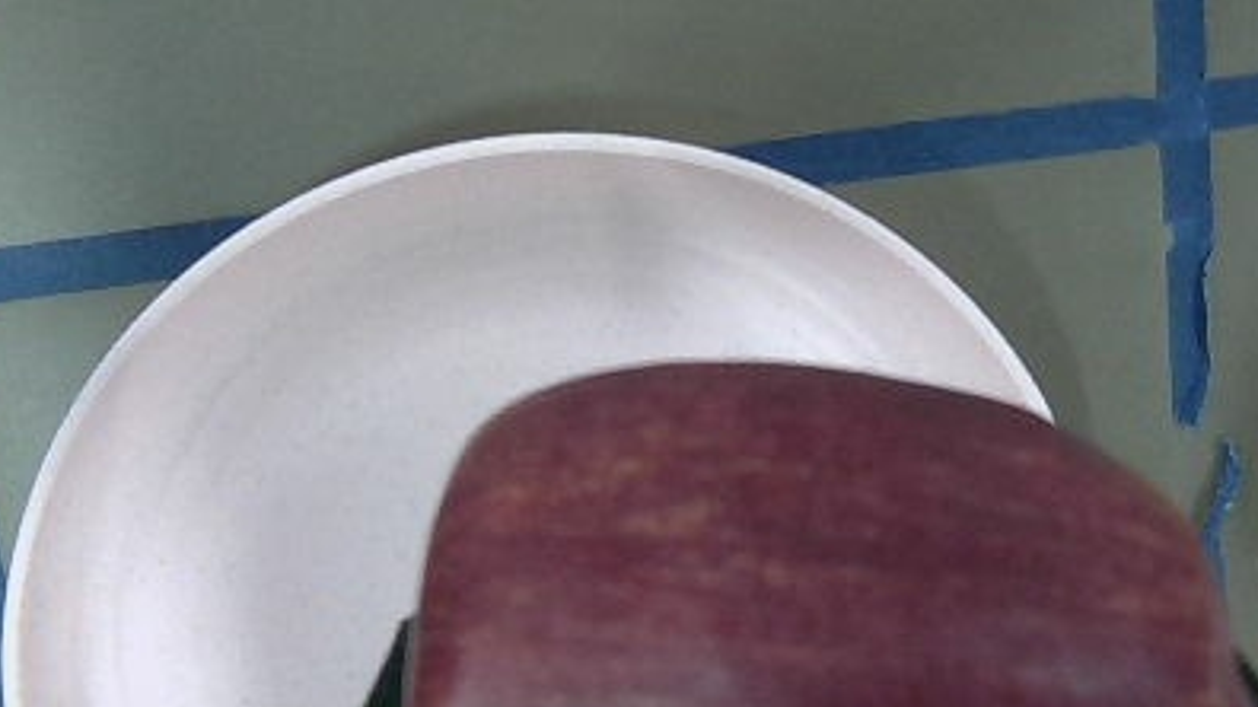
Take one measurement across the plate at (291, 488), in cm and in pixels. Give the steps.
Actual size ≈ 16.8 cm
Edges: (3, 648), (859, 210)
Size in pixels = √((859 - 3)² + (648 - 210)²) = 962 px
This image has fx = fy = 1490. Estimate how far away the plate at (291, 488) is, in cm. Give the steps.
Distance from the camera = focal length · actual size / size in pixels = 1490 · 16.8 / 962 = 26.0 cm
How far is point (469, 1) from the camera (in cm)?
27.2
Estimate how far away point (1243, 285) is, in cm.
29.8
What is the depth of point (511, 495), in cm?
12.3
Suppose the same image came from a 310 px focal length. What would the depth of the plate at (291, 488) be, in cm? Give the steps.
Distance from the camera = focal length · actual size / size in pixels = 310 · 16.8 / 962 = 5.4 cm
